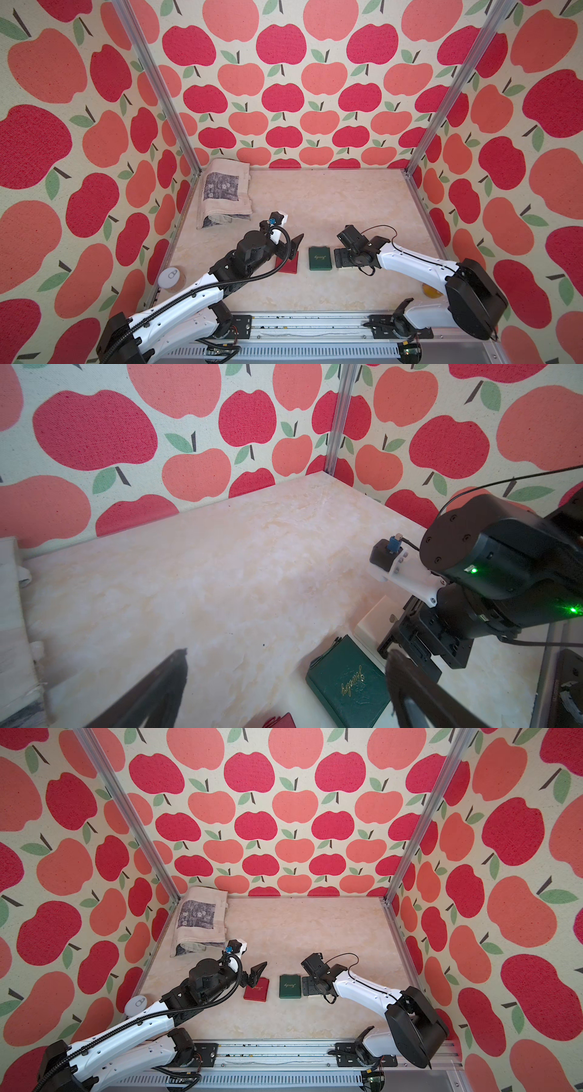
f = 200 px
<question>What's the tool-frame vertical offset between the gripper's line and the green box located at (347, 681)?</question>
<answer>Down: 18.2 cm.</answer>
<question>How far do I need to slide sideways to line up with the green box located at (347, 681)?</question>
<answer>Right: 7.7 cm.</answer>
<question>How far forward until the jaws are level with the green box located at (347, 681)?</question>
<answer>9.5 cm.</answer>
